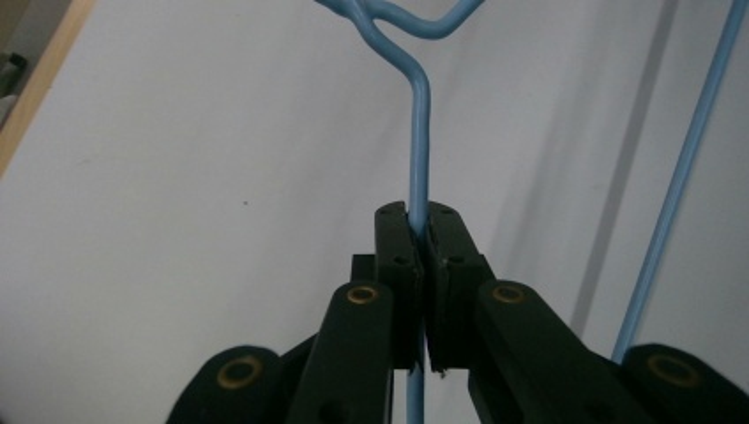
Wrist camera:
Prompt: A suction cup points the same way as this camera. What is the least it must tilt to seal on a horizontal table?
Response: 26°.

